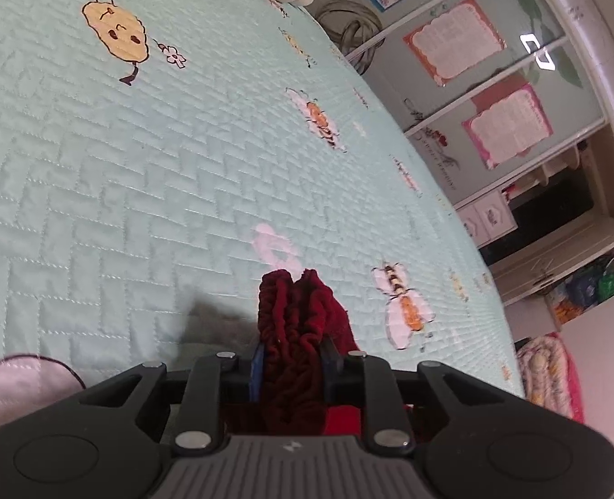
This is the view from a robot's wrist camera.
What's the camera-distance offset of pixel (579, 250) beyond the pale green quilted bedspread seen at (115, 169) (metres)? Number only.
2.22
From the camera, how far is the dark red knit garment seen at (297, 338) (metres)? Number only.
0.14
closer one? pixel (399, 56) / pixel (153, 340)
pixel (153, 340)
Could you figure out which of pixel (488, 18) and pixel (501, 213) is farther away?
pixel (501, 213)
Tell me the distance from the camera to pixel (546, 120). Give it in metres. Number only.
1.95
